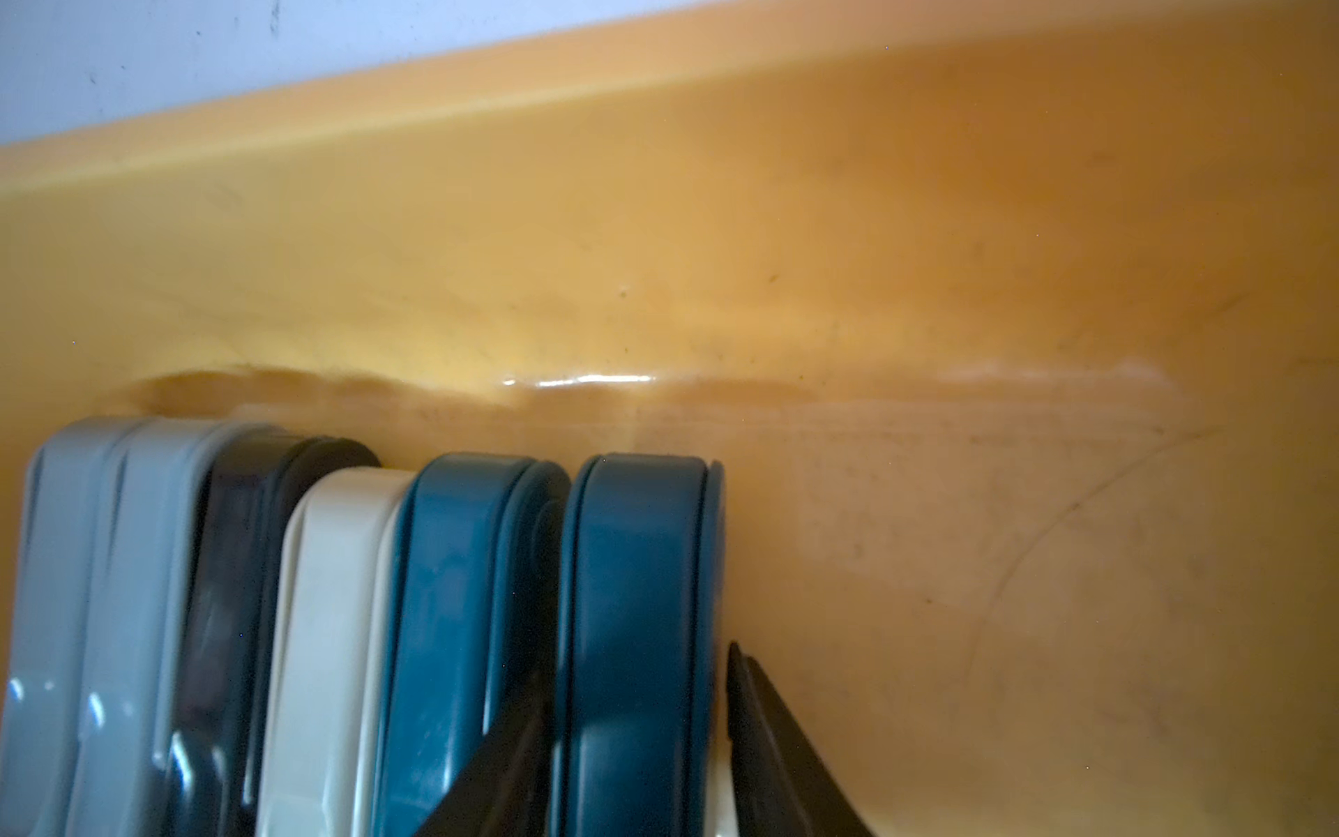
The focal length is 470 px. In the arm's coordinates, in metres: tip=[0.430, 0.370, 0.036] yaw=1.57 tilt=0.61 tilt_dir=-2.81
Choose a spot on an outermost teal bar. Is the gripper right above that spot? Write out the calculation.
Outermost teal bar: at (637, 616)
Where the gripper would land: (656, 685)
Gap right in the image ≈ 0.000 m
Gap up in the image ≈ 0.017 m
Image right, in the arm's axes = (cos(yaw), sin(yaw)) = (cos(1.57), sin(1.57)) = (0.001, 1.000)
Image up, in the arm's axes = (-sin(yaw), cos(yaw)) = (-1.000, 0.001)
Move = gap right × image right + gap up × image up = 0.000 × (0.001, 1.000) + 0.017 × (-1.000, 0.001) = (-0.017, 0.000) m
Target = tip + move = (0.430, 0.370) + (-0.017, 0.000) = (0.413, 0.370) m
Distance to move = √((-0.017)² + 0.000²) = 0.017 m
Lined up (within 0.02 m)? 0.017 < 0.02, so yes
